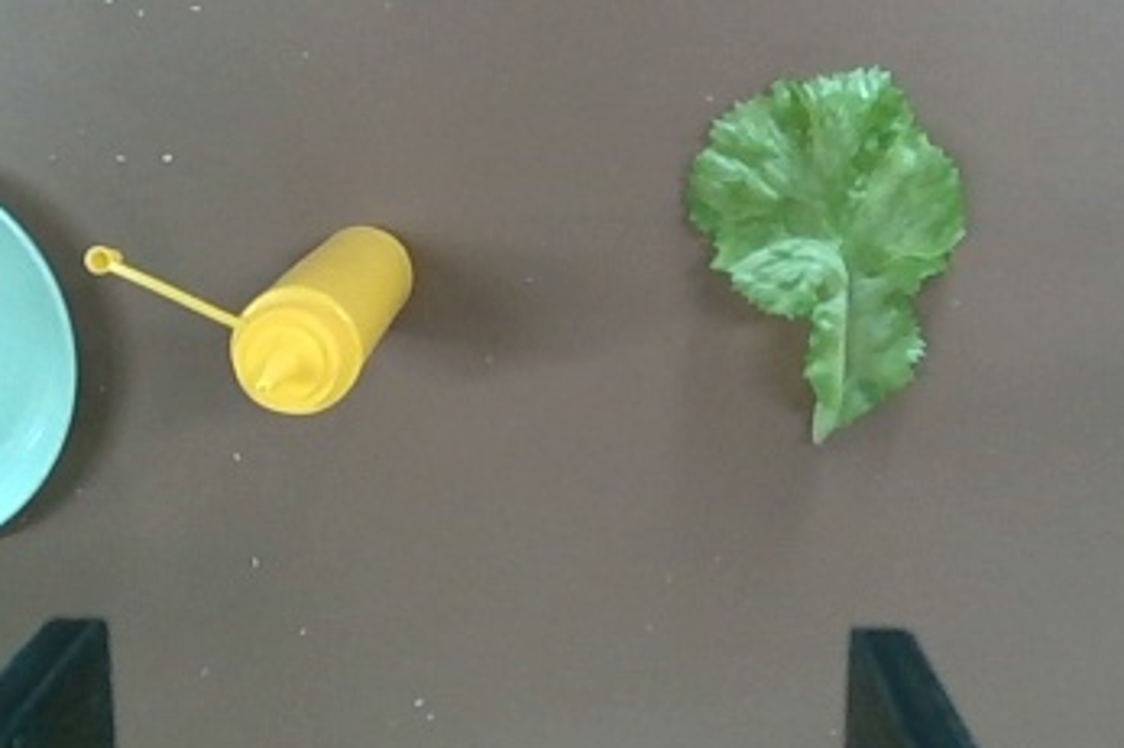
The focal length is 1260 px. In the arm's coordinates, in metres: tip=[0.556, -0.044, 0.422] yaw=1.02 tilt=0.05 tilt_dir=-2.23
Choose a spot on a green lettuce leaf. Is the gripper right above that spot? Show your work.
Green lettuce leaf: pixel (821, 192)
Going straight down, the gripper lands at: (592, 228)
Gap right in the image: about 0.104 m
Gap up in the image: about 0.017 m
Image right, in the arm's axes = (cos(yaw), sin(yaw)) = (cos(1.02), sin(1.02)) = (0.523, 0.852)
Image up, in the arm's axes = (-sin(yaw), cos(yaw)) = (-0.852, 0.523)
Move = gap right * image right + gap up * image up = 0.104 * (0.523, 0.852) + 0.017 * (-0.852, 0.523) = (0.040, 0.097) m
Target = tip + move = (0.556, -0.044) + (0.040, 0.097) = (0.596, 0.053) m
Distance to move = sqrt(0.040^2 + 0.097^2) = 0.105 m
Lined up (within 0.02 m)? 0.105 >= 0.02, so no
